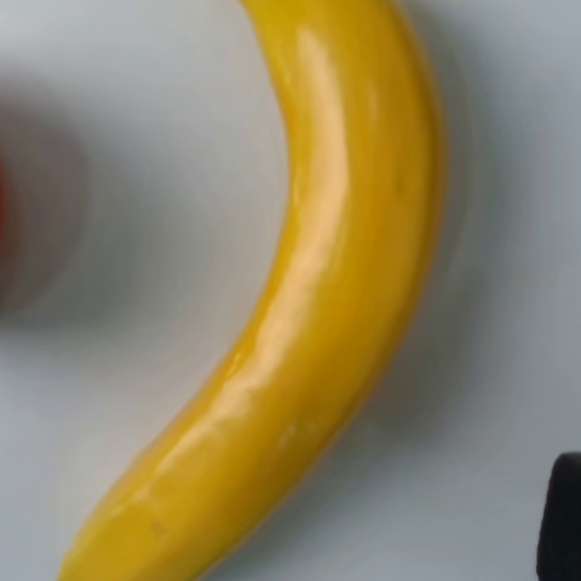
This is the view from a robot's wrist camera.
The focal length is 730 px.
[request] Which way should the gripper move sideways to line up with the banana near <323, 304>, left or right?
[reply] right
[request] Should the gripper move up or down in the image if it needs to get away from the banana near <323, 304>?
[reply] down
[request] Would the gripper fingertips overshoot the banana near <323, 304> given a forward move of 11 centimetres? (yes/no)
[reply] yes
